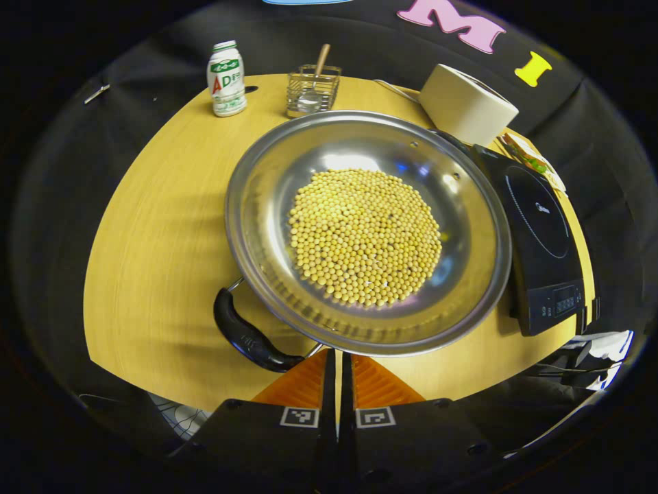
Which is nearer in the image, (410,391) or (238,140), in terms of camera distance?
(410,391)

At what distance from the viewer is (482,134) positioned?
294 millimetres

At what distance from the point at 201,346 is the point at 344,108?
1.574 feet

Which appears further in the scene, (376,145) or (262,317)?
(376,145)

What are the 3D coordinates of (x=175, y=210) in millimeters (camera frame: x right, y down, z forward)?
(-194, -54, 225)

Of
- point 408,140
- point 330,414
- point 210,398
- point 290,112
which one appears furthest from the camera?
point 290,112

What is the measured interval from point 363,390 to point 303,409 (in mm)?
35

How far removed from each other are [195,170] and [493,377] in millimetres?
532

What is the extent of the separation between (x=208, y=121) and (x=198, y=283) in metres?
0.348

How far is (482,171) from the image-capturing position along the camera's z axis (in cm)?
27.3

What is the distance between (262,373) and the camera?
169 millimetres

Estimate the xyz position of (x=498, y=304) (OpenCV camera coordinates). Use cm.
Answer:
(23.2, 8.8, 22.5)

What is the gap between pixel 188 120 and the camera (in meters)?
0.304

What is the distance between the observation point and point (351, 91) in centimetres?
39.4

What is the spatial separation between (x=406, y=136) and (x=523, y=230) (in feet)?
0.722

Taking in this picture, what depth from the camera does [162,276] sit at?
0.624 feet

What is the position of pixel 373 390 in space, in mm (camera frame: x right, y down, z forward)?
(21, 78, 83)

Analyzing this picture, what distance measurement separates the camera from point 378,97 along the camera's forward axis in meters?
0.398

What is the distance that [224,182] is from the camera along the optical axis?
0.823ft

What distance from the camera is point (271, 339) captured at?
184mm

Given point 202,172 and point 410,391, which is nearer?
point 410,391

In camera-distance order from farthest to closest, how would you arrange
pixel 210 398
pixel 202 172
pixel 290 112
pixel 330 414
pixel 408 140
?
pixel 290 112
pixel 202 172
pixel 408 140
pixel 210 398
pixel 330 414

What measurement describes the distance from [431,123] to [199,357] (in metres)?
0.601
